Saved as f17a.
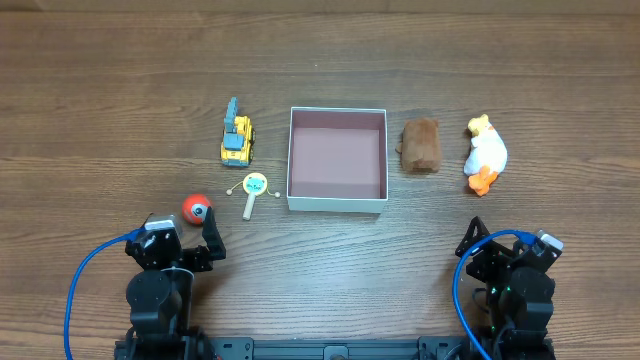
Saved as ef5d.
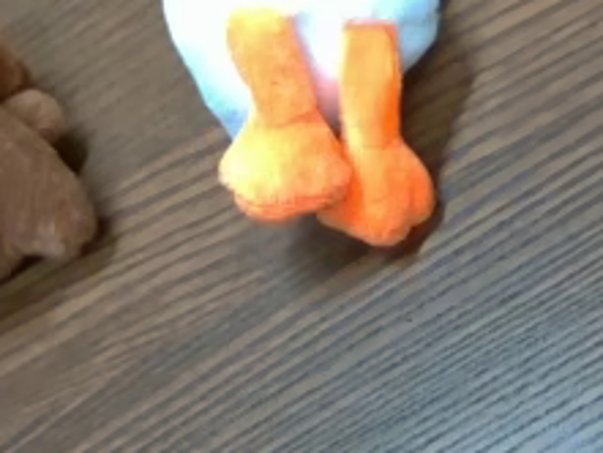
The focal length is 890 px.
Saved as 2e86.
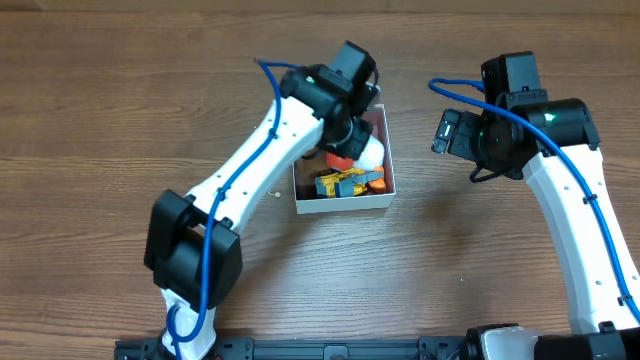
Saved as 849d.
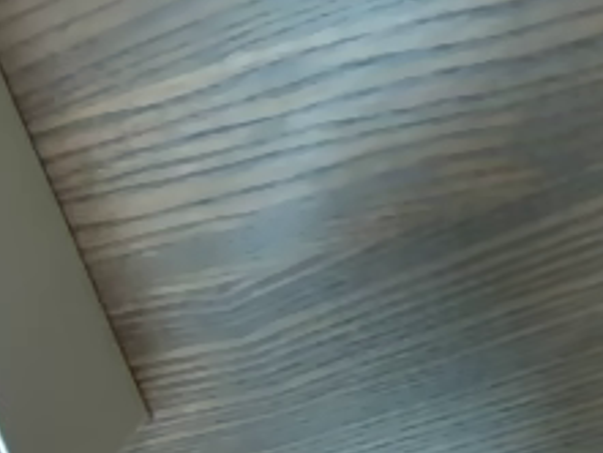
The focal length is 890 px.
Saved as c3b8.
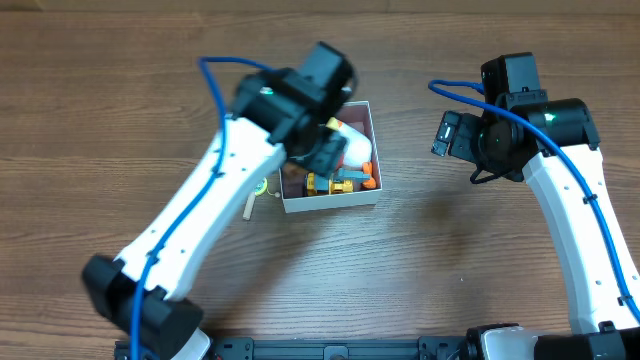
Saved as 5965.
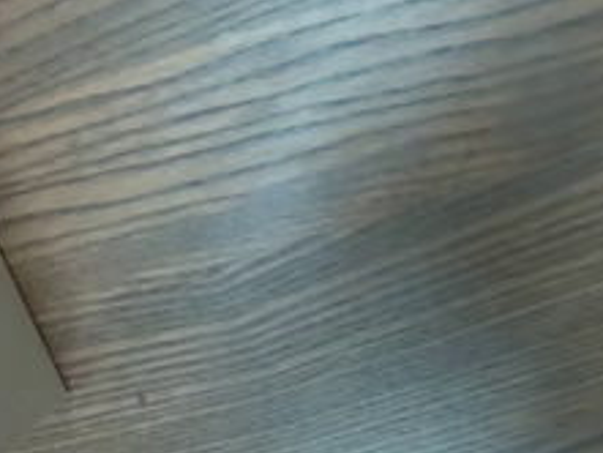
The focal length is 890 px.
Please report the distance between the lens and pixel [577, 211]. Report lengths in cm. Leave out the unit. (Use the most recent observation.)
28.7
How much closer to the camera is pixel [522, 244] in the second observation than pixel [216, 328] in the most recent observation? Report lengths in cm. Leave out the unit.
7.7
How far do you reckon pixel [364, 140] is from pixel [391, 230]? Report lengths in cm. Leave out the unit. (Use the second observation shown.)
2.5
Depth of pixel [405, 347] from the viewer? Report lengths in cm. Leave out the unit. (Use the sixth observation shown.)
30.3
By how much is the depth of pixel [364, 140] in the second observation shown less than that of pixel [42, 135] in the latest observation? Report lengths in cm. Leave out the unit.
7.4
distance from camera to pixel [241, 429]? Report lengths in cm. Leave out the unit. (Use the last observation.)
31.6
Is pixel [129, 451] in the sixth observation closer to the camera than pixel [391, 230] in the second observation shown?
No
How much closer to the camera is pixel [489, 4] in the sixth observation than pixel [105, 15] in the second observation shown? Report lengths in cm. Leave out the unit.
7.8
